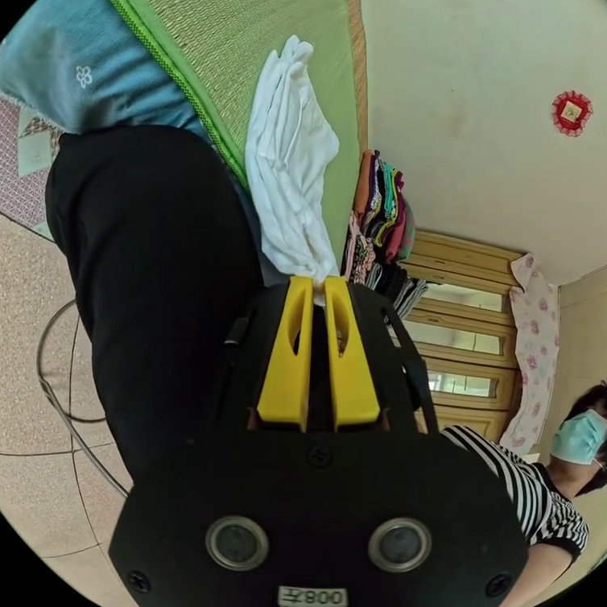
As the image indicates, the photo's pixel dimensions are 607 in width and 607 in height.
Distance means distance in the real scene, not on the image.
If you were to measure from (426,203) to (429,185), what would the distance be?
0.29 metres

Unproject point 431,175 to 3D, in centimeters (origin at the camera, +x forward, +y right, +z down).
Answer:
(160.2, 113.0, -112.0)

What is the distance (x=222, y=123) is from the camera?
20.9 cm

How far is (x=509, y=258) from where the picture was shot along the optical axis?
205.4cm

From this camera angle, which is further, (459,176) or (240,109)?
(459,176)

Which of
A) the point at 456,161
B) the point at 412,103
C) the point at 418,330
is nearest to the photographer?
the point at 412,103

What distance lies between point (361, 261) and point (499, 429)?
2592 millimetres

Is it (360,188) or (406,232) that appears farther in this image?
(406,232)

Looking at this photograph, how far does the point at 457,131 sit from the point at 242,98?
1721mm

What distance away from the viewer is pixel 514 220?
5.305ft

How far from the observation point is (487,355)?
2.01m

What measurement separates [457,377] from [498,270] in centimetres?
137.8

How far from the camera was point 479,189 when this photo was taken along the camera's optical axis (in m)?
1.49

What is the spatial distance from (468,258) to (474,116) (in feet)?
5.66

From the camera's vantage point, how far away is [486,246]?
2178 mm

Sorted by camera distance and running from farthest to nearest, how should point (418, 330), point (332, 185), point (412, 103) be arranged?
point (418, 330) → point (412, 103) → point (332, 185)

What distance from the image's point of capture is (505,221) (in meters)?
1.70

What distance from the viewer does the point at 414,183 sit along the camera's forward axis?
1775mm

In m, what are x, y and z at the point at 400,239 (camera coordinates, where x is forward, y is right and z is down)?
(1.902, 0.891, -0.580)

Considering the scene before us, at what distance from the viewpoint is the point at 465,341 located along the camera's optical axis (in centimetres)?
213.3

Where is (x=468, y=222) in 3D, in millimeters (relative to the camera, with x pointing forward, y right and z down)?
(2003, 1839, -876)

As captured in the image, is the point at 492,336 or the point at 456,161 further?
the point at 492,336

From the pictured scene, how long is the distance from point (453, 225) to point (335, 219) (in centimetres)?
205.3
